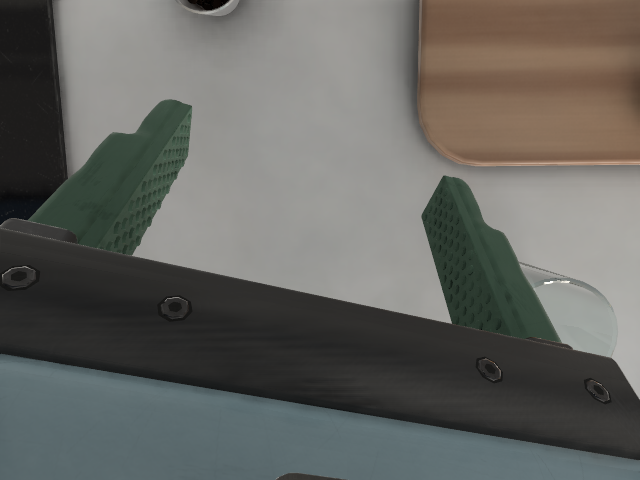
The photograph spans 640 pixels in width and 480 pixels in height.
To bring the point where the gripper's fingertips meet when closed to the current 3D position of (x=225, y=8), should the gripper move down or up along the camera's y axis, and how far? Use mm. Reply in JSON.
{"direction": "up", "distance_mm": 144}

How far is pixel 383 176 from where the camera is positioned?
34.4cm

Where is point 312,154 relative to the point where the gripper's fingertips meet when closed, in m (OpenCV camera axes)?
(-0.005, -0.044, 0.195)

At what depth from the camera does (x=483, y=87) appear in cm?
31.2

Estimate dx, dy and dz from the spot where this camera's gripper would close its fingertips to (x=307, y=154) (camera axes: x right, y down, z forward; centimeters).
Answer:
(-0.9, -4.4, 19.5)

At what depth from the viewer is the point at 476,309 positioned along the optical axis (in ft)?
0.359

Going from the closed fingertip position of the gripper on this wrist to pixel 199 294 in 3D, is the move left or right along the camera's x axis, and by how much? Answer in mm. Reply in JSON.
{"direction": "left", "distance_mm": 17}

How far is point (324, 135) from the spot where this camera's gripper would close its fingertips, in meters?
0.201

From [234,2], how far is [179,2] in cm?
4.0

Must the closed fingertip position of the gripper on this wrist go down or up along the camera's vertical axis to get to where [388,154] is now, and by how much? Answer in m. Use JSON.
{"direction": "up", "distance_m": 0.044}

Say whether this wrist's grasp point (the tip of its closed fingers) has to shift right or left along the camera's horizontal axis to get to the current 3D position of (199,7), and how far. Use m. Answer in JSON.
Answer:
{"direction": "left", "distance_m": 0.092}

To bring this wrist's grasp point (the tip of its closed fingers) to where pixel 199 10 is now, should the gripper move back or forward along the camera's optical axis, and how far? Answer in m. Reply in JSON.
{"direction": "forward", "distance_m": 0.151}

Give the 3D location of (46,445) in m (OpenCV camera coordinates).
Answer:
(-0.028, 0.021, 0.041)

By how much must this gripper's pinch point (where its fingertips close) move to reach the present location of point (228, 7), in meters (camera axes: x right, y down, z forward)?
(-0.068, -0.147, 0.158)

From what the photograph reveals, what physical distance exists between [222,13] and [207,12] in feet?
0.073

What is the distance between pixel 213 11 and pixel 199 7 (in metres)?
0.027

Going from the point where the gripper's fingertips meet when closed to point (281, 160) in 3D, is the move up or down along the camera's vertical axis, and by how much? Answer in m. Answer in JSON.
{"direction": "up", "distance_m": 0.040}

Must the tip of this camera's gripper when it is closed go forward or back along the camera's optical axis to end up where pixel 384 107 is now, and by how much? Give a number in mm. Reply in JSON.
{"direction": "forward", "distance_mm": 186}

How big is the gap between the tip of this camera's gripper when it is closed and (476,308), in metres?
0.075

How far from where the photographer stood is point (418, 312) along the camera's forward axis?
0.357 metres
